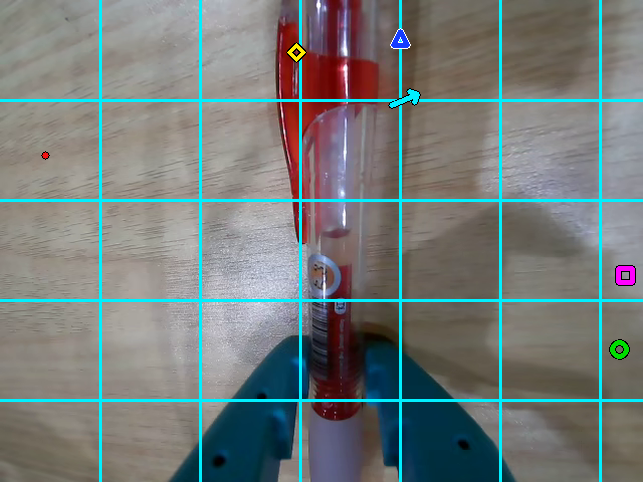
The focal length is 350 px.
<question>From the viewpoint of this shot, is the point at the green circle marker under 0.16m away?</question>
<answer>Yes</answer>
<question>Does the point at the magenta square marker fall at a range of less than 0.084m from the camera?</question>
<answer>No</answer>
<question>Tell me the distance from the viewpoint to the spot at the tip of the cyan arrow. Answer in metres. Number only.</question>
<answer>0.108</answer>
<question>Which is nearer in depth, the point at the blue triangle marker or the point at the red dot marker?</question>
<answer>point at the blue triangle marker</answer>
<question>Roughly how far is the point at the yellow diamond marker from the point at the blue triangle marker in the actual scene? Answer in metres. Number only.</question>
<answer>0.033</answer>
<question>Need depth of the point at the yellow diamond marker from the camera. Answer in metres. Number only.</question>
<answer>0.098</answer>
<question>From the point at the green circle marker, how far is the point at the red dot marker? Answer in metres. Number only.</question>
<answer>0.238</answer>
